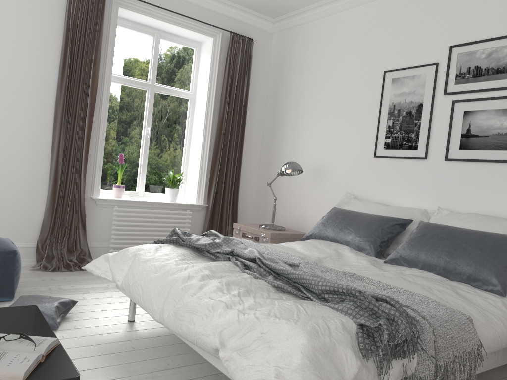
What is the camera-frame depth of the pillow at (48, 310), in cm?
278.1
